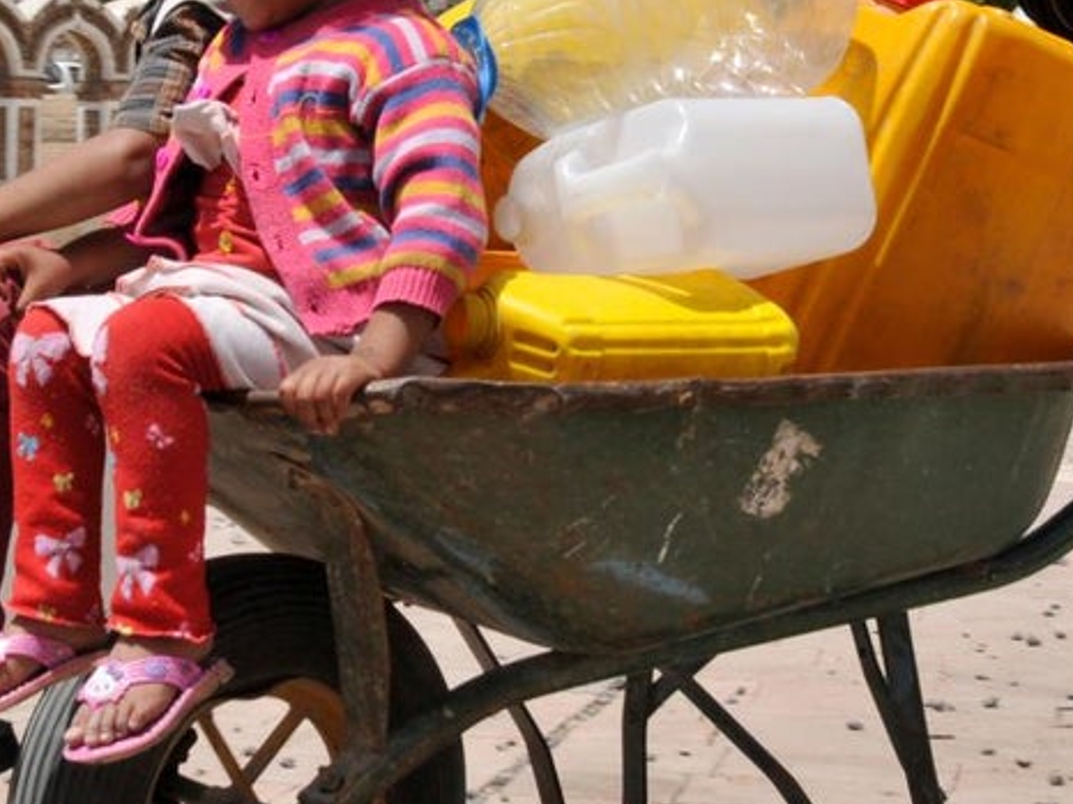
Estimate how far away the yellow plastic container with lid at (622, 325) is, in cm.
346.5
